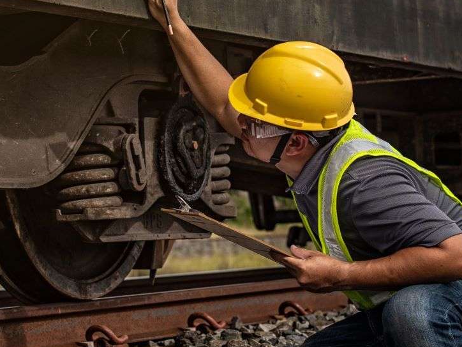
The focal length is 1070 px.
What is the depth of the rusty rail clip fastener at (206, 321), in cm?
491.0
